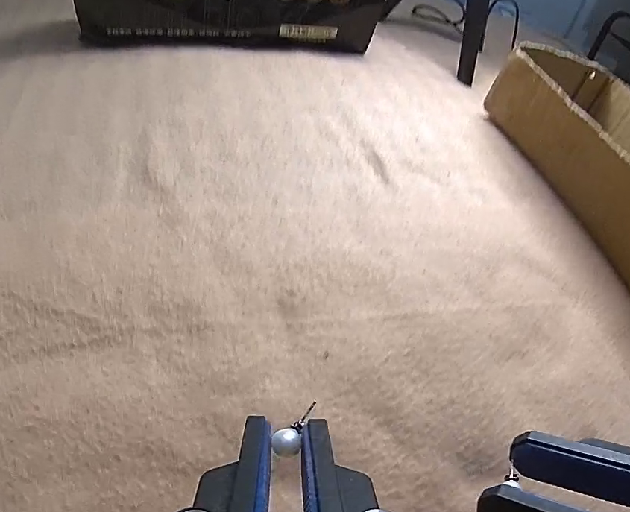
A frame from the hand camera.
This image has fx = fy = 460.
Q: Okay, the spot at (x=232, y=66) versus the tan blanket at (x=56, y=233): which one's closer to the camera?
A: The tan blanket at (x=56, y=233)
Q: What's the camera's distance to the pearl earring at (x=284, y=441)?
A: 137 millimetres
Q: How far is the pearl earring at (x=284, y=441) to the tan blanket at (x=56, y=233)?
A: 132 millimetres
Q: Please tell me the depth of the spot at (x=446, y=216) as seen from the camera.
A: 241 millimetres
Q: How far off is the spot at (x=613, y=460) from whoever took this picture?
A: 111 millimetres
Q: Estimate how far from the lens the spot at (x=197, y=63) is.
A: 296 millimetres
